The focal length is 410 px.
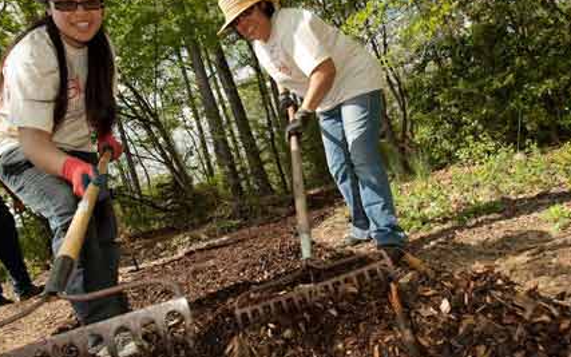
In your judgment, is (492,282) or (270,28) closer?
(492,282)

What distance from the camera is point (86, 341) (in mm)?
1502

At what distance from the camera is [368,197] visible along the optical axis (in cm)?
289

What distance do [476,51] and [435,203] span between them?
424cm

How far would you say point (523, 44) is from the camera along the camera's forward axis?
696 centimetres

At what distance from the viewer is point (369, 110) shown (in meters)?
2.88

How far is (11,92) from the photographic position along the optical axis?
1.81 m

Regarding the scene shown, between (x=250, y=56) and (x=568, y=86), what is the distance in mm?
8251

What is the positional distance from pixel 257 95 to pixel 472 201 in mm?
14423

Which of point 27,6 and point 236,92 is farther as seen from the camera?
point 236,92

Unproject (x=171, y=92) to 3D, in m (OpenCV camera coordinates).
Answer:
(-3.36, -2.49, 11.87)

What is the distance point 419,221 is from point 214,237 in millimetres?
3686

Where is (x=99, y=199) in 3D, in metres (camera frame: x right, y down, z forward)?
(-1.03, 0.12, 2.17)

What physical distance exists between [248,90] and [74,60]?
15559 mm

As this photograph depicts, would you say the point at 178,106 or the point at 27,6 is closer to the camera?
the point at 27,6

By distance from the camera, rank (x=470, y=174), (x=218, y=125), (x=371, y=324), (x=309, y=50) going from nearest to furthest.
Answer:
(x=371, y=324), (x=309, y=50), (x=470, y=174), (x=218, y=125)

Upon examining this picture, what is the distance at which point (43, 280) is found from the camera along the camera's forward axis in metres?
5.54

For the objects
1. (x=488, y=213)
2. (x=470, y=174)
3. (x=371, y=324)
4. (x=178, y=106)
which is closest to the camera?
(x=371, y=324)

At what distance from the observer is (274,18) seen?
2.90 meters

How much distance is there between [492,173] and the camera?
4.80 meters

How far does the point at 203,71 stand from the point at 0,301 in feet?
18.4

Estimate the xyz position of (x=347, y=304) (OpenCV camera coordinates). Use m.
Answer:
(0.25, 0.54, 1.75)

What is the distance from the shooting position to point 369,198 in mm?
2883
